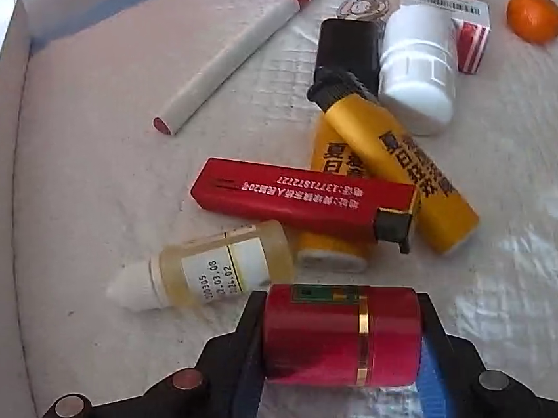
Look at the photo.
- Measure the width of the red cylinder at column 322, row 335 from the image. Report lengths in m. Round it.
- Approximately 0.03 m.
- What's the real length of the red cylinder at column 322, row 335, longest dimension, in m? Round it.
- It's about 0.04 m long.
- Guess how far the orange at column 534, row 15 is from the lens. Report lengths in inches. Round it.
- Estimated at 9 in.
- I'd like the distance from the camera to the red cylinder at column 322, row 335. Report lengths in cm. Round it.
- 10 cm, roughly.
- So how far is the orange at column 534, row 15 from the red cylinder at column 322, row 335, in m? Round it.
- 0.25 m
